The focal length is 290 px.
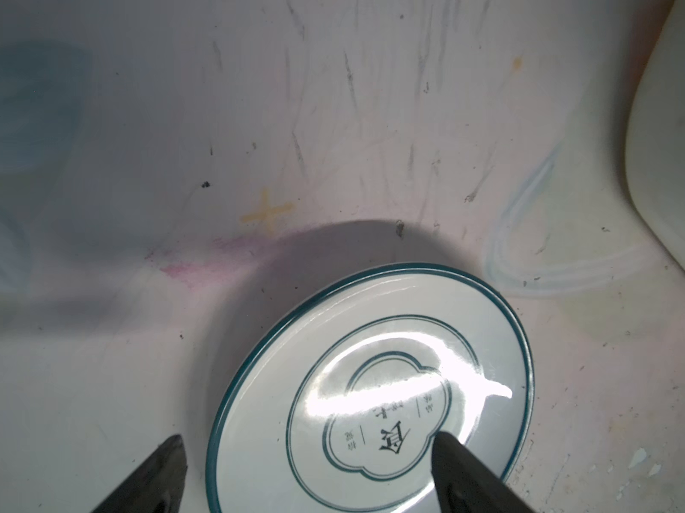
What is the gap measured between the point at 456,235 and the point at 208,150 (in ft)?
0.418

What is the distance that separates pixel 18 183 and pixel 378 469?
0.687ft

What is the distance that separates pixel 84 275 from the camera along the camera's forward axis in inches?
4.00

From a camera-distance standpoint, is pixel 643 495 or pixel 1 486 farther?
pixel 643 495

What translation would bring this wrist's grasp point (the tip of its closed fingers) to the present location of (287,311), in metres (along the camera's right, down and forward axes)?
(-0.015, -0.033, 0.045)

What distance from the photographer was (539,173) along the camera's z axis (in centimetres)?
17.5

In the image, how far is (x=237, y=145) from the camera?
4.59 inches

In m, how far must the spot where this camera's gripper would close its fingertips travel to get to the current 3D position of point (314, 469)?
0.078

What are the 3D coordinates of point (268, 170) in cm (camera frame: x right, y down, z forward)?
(-3.3, -3.4, 12.2)

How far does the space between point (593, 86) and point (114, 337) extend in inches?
10.24

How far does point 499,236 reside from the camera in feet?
0.567

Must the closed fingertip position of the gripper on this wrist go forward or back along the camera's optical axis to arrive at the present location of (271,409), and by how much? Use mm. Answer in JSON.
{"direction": "forward", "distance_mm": 42}

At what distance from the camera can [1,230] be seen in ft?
0.297

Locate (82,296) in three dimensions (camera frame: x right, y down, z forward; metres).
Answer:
(-0.104, 0.015, 0.102)

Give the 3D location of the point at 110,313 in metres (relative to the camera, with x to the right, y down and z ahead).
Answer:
(-0.096, 0.022, 0.106)

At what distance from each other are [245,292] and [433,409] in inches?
4.95

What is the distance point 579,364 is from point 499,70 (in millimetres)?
186

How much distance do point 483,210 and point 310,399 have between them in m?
0.129

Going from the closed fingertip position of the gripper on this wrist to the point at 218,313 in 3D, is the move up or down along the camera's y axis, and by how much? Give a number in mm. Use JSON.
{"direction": "up", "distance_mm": 34}

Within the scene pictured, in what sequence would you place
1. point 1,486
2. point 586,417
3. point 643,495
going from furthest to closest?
point 643,495 > point 586,417 > point 1,486

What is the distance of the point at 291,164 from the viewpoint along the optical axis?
0.126 meters

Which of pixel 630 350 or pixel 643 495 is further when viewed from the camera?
pixel 643 495

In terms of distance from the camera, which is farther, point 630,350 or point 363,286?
point 630,350

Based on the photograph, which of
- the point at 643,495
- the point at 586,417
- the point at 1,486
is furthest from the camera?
the point at 643,495

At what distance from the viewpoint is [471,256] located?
0.552ft

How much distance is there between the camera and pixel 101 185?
10.0 cm

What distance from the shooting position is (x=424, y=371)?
0.161 metres
